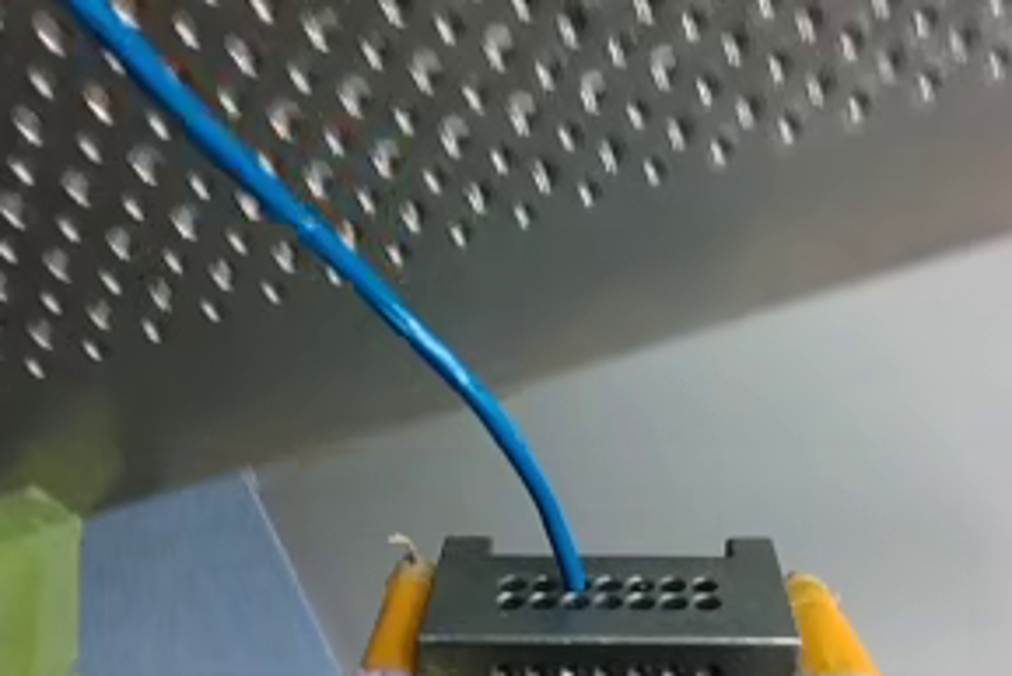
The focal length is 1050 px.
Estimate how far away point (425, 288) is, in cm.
32.7
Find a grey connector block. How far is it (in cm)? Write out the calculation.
Pixel: (604, 656)
Opposite edges: (422, 624), (796, 629)
Size in the image = sqrt((796 - 422)^2 + (629 - 624)^2) = 374 px
True size: about 4.0 cm
Distance = focal length * true size / size in the image = 1050 * 4.0 / 374 = 11.2 cm
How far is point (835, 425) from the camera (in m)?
0.61
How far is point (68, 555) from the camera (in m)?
0.38
